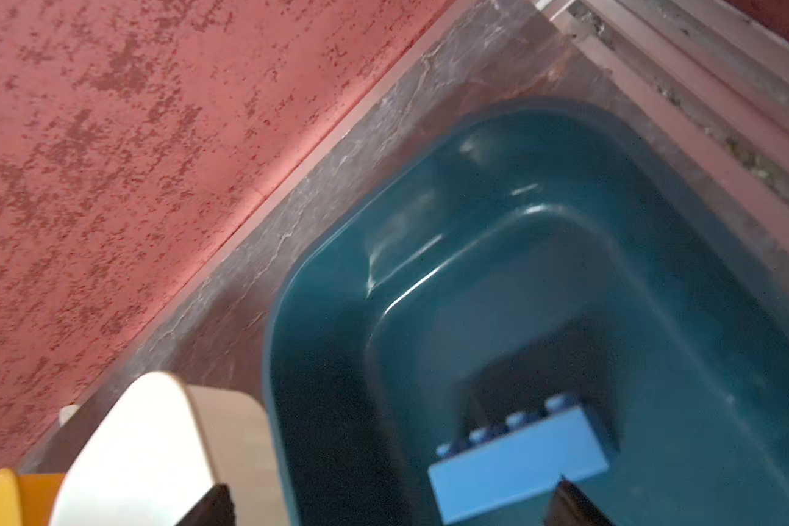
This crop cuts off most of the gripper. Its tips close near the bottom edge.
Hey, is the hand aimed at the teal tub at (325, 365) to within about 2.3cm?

no

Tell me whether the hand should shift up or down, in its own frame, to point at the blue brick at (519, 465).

down

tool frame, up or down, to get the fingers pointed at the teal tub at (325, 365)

down

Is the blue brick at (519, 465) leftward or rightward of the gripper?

right

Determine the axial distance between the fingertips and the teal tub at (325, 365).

10.2cm

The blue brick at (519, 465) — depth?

14.5cm

